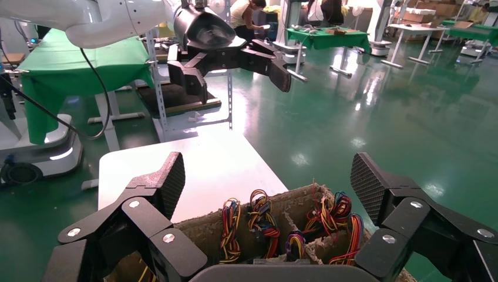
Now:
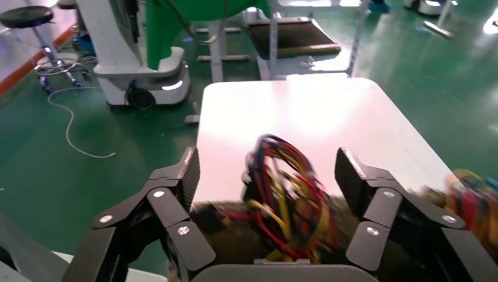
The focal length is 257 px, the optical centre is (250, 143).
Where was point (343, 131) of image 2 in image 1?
[217, 177]
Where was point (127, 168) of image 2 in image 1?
[11, 256]
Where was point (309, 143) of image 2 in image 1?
[193, 191]
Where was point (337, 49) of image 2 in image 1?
[219, 103]
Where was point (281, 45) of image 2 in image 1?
[169, 105]
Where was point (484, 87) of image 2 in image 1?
[331, 117]
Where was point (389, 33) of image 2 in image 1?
[263, 80]
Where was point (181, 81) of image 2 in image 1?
[72, 148]
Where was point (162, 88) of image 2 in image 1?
[50, 158]
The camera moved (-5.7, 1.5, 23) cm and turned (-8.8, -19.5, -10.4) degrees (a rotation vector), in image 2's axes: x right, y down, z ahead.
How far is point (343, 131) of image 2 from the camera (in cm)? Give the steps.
In image 1: (217, 177)
Lens distortion: small
Without the rotation = (217, 177) rotated by (8.8, 19.5, 10.4) degrees = (303, 139)
Shift in x = 303 - 343 = -40 px
Pixels from centre = 303 - 250 = 53 px
Depth = (focal length * move right - pixels from centre * move ahead) / shift = (257 * (-5.7) - 53 * 23) / (-40) = (-1464.9 - 1219) / (-40) = -2683.9 / (-40) = 67.1 cm
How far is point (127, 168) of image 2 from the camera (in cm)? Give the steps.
In image 1: (11, 256)
Lens distortion: small
Without the rotation = (11, 256) rotated by (8.8, 19.5, 10.4) degrees = (135, 167)
Shift in x = 135 - 127 = 8 px, too small to triangulate
Estimated depth: about 152.2 cm
